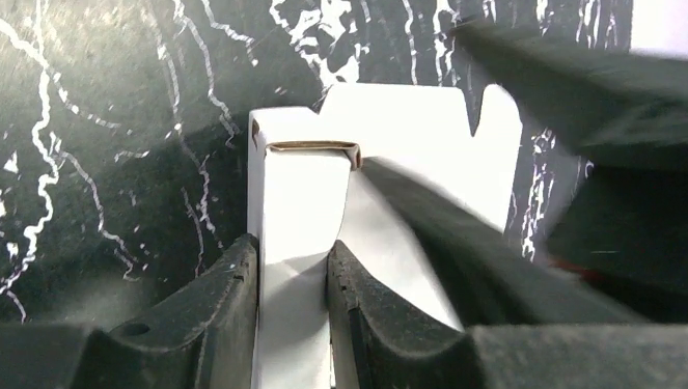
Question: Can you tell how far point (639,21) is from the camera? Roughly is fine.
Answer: 580mm

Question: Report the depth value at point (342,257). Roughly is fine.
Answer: 122mm

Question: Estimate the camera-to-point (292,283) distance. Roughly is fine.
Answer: 132mm

